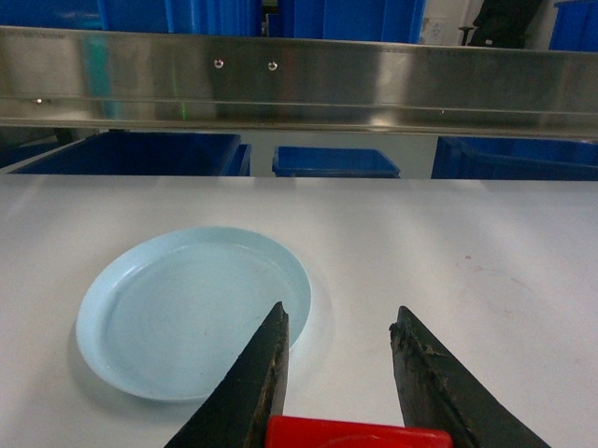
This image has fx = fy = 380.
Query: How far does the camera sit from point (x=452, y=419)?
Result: 65 mm
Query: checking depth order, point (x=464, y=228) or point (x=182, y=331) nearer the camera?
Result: point (x=182, y=331)
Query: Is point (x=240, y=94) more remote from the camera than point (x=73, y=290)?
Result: yep
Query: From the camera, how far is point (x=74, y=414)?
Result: 242 mm
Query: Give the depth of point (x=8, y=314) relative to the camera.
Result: 311 mm
